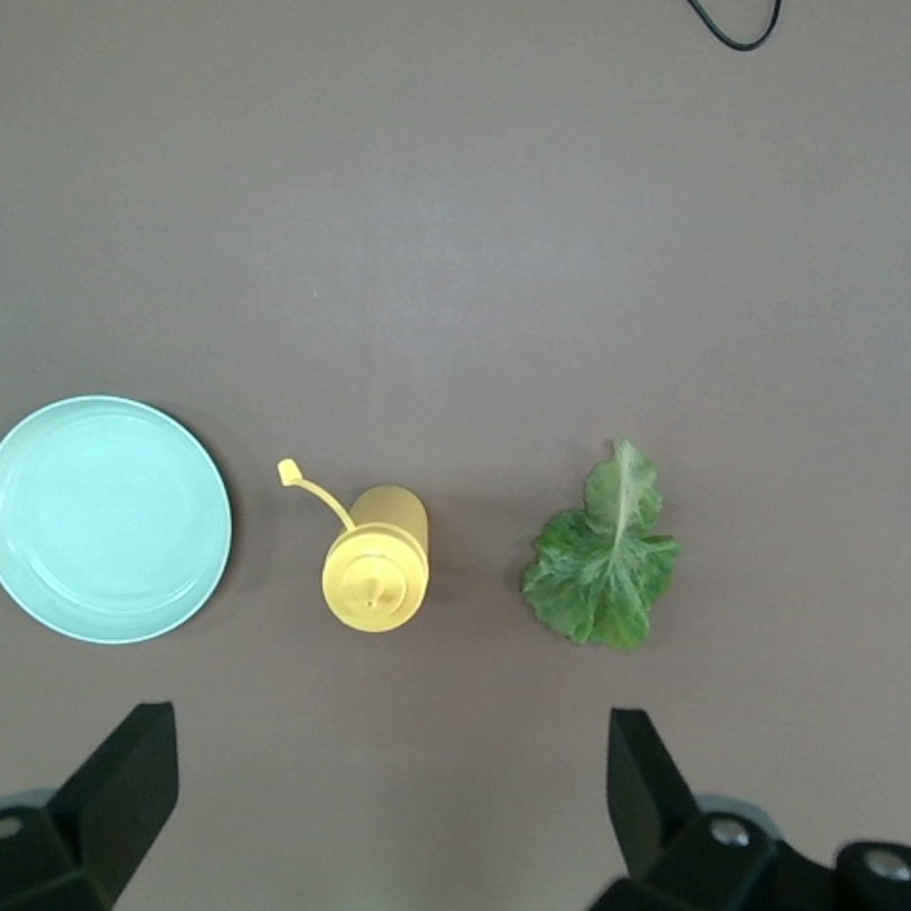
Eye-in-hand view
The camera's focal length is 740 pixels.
Operator: Reading this image like a line of English text, which would you reach first, the leaf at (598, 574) or the yellow squeeze bottle at (374, 574)?
Robot: the yellow squeeze bottle
Operator: A vertical partition drawn in the image halfway between the yellow squeeze bottle at (374, 574) and the leaf splits the picture in two. Which part holds the leaf: right or left?
Robot: right
Operator: Would the mint-green plate at (105, 501) be left of centre in a horizontally flipped copy of this image?
Robot: no
